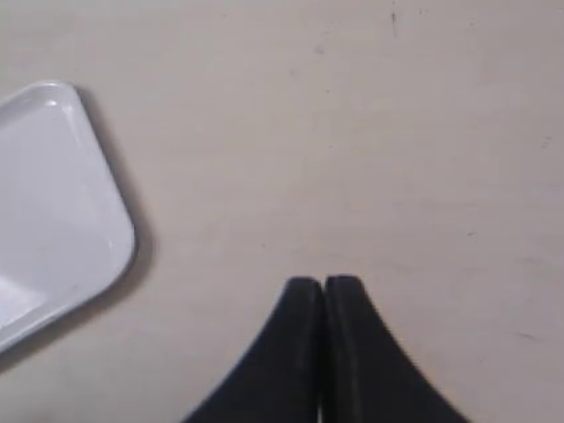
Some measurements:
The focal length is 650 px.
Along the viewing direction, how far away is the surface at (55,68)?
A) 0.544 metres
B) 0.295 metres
A) 0.544 metres
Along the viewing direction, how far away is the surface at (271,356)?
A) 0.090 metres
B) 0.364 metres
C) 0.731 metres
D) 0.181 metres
A) 0.090 metres
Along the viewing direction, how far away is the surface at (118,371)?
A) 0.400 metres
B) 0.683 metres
A) 0.400 metres
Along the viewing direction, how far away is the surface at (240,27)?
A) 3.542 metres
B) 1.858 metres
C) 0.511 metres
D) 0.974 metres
C) 0.511 metres
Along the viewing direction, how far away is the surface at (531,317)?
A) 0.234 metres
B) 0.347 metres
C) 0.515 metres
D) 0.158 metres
B) 0.347 metres
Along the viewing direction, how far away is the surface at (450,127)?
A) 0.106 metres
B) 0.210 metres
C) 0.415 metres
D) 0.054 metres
C) 0.415 metres
